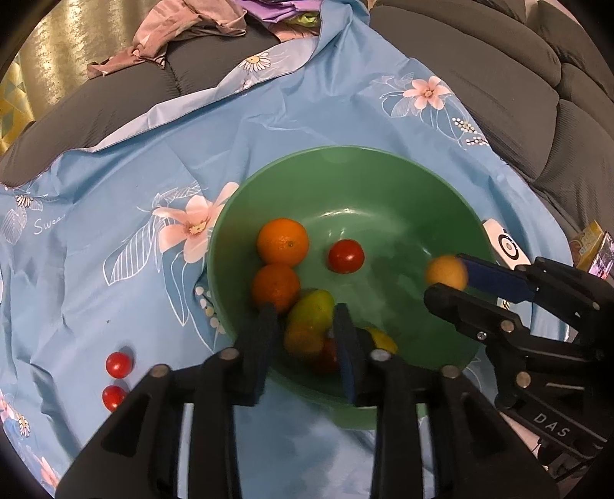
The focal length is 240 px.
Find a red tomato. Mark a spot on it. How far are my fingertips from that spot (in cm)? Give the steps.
Where the fingertips would meet: at (307, 312), depth ≈ 13.1 cm
Red tomato: at (346, 255), depth ≈ 19.9 cm
Forward = object depth - fingertip depth = 19.9 - 13.1 = 6.8 cm
Right of the fingertips ≈ 3.3 cm
Down from the fingertips ≈ -3.1 cm
Total distance = √(forward² + right² + down²) = √(6.8² + 3.3² + (-3.1)²) = 8.2 cm
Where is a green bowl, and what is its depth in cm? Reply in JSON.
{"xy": [380, 200], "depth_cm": 22.8}
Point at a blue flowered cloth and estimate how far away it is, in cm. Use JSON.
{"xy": [105, 240], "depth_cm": 22.1}
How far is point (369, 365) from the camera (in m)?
0.07
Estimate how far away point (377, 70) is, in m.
0.45
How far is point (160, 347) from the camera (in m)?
0.17
